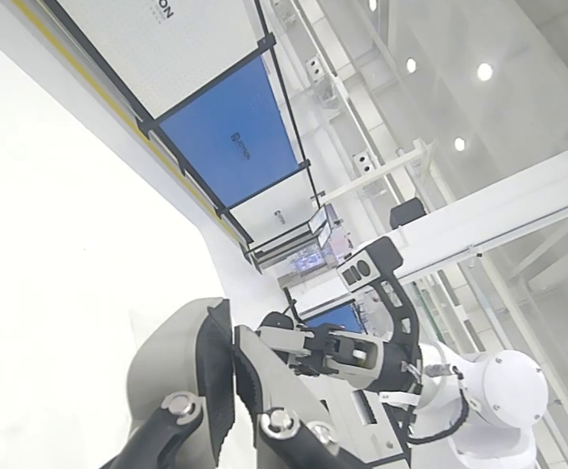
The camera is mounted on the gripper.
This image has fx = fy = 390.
### Guess how far the surface at (56, 380) is from the lens. Answer in cm. No need to be exact.
It's roughly 24 centimetres from the lens.

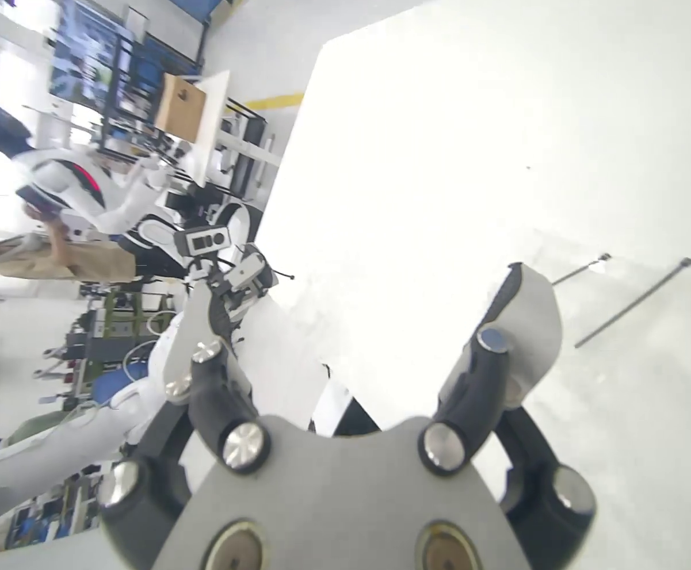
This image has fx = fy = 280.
### Guess how far the surface at (61, 104) is from the lens. Answer in cm. No need to be exact.
It's roughly 340 centimetres from the lens.

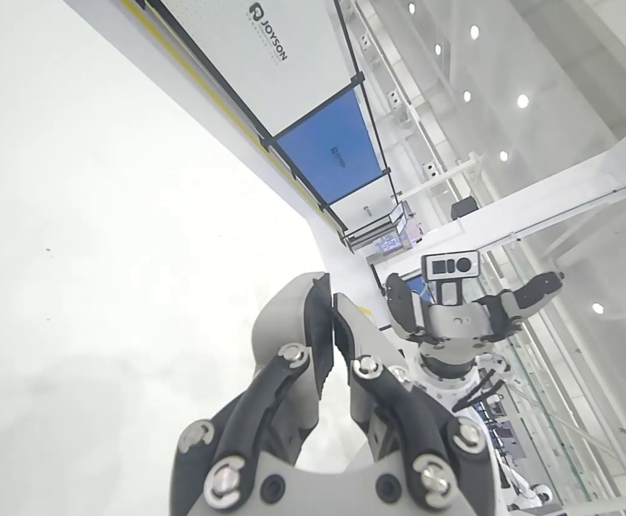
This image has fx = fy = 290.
### Guess how far the surface at (133, 98) is from the lens. Answer in cm. No need to be exact.
It's roughly 35 centimetres from the lens.

